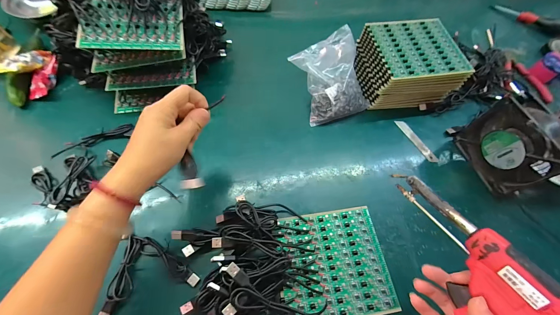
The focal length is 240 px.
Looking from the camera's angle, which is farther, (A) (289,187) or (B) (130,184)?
(A) (289,187)

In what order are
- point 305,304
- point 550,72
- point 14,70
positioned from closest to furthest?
point 305,304 → point 14,70 → point 550,72

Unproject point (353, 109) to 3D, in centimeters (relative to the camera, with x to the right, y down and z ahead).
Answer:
(13.8, -8.9, 44.7)

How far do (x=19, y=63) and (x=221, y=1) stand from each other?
40.3 cm

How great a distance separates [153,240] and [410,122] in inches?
19.29

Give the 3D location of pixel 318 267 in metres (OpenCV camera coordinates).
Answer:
(0.053, 0.153, 0.335)

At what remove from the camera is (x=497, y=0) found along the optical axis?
753 millimetres

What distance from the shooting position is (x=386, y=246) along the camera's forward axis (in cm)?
35.3

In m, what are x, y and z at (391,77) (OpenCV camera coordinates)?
(0.185, -0.133, 0.399)

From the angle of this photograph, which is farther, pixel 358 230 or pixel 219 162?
pixel 219 162

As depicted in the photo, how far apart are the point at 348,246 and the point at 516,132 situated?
293 millimetres

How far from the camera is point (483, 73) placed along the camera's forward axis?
0.470 m

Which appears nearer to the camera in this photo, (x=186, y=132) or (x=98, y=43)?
(x=186, y=132)

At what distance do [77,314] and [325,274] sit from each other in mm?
277

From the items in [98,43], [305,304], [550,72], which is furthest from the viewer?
[550,72]

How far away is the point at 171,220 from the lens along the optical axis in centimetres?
35.7

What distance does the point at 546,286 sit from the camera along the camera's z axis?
19.4cm

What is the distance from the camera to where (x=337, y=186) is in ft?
1.289

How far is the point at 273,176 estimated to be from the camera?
397 millimetres

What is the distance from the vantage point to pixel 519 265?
0.682 feet

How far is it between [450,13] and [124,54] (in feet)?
2.678

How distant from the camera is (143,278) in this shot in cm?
32.3

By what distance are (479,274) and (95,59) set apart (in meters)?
0.573
